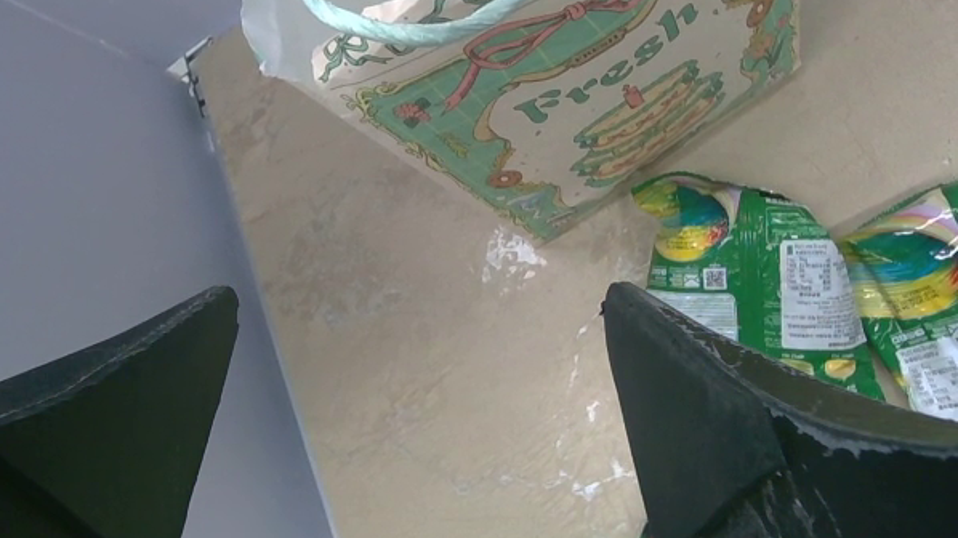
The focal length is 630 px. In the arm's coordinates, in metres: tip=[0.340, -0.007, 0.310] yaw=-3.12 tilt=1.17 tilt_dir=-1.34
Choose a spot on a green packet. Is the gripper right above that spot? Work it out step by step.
Green packet: pixel (902, 255)
Going straight down, the gripper lands at: (633, 347)
Offset right in the picture ~ 0.149 m
Offset up in the picture ~ 0.043 m
Picture right, in the arm's axes = (cos(yaw), sin(yaw)) = (cos(-3.12), sin(-3.12)) = (-1.000, -0.022)
Picture up, in the arm's axes = (-sin(yaw), cos(yaw)) = (0.022, -1.000)
Move = offset right * picture right + offset up * picture up = 0.149 * (-1.000, -0.022) + 0.043 * (0.022, -1.000) = (-0.148, -0.046) m
Target = tip + move = (0.340, -0.007) + (-0.148, -0.046) = (0.192, -0.053) m
Distance to move = sqrt((-0.148)**2 + (-0.046)**2) = 0.155 m
Lined up (within 0.02 m)? 0.155 >= 0.02, so no
